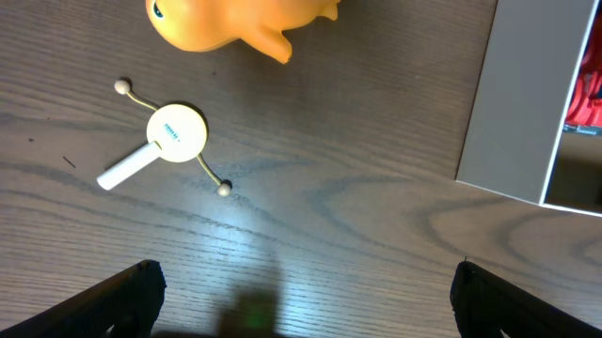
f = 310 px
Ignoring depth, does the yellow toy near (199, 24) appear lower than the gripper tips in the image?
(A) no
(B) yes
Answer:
A
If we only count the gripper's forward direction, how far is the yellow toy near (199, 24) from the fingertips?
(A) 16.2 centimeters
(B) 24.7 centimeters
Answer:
A
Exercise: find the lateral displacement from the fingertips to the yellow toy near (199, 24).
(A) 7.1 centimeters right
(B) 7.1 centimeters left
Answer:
B
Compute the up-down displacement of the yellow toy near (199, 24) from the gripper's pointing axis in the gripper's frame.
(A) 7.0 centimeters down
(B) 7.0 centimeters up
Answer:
B
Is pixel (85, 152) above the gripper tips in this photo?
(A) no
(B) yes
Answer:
B
